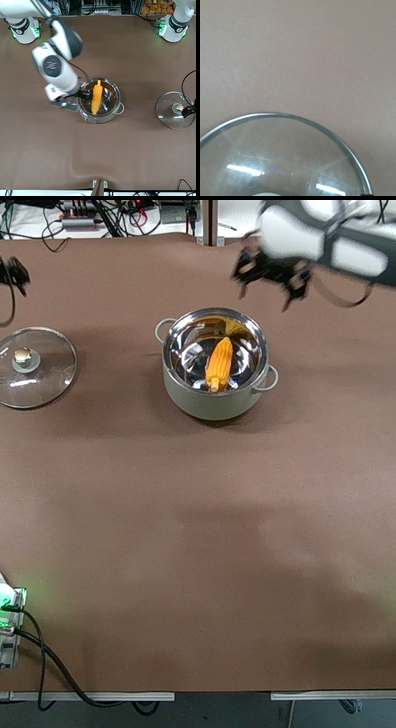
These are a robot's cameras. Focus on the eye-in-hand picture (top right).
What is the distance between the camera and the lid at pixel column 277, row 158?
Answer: 33.4 centimetres.
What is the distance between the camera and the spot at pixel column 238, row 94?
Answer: 33.5 centimetres.
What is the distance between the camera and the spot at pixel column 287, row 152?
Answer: 33.4 centimetres.
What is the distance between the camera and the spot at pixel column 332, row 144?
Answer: 33.7 centimetres.
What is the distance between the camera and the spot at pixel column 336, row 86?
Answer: 34.0 centimetres.
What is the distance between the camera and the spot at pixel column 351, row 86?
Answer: 34.1 centimetres.
